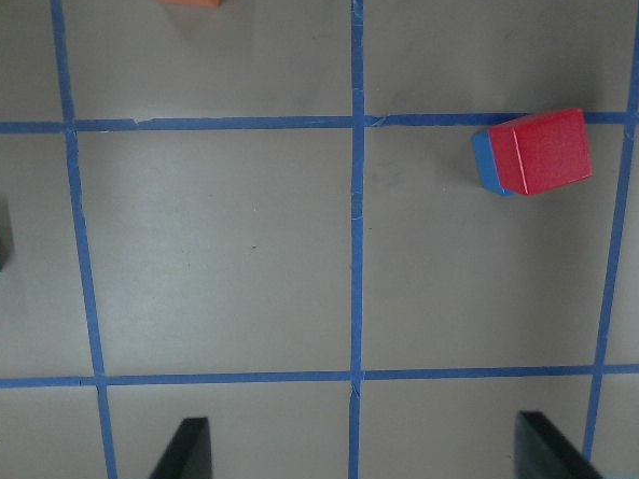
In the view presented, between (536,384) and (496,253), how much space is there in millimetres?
144

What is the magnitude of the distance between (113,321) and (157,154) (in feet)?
0.534

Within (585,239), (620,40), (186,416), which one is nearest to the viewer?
(620,40)

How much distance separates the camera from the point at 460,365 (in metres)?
0.485

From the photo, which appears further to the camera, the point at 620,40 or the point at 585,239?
the point at 585,239

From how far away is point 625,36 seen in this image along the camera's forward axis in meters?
0.419

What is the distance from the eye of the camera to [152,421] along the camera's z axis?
492 mm

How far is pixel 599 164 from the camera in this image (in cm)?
44.3

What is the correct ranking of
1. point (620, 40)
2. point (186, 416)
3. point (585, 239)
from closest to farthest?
point (620, 40), point (585, 239), point (186, 416)

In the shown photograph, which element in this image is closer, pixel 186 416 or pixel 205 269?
pixel 205 269

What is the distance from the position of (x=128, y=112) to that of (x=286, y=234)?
169 millimetres

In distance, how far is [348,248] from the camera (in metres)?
0.456

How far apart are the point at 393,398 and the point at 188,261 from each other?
9.42 inches

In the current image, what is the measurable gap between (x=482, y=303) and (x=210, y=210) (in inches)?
10.44

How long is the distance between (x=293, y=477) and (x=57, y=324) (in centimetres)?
27.6

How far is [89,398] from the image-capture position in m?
0.485

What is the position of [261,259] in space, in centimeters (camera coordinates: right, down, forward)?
(-5.3, 1.9, 45.7)

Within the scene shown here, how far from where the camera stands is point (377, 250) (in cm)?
45.7

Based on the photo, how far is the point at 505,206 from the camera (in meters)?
0.450

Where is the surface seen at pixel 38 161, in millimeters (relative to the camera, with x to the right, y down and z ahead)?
(-243, -67, 434)

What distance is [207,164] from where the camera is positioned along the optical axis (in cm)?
43.7

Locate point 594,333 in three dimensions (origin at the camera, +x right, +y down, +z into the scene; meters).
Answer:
(0.265, 0.090, 0.479)
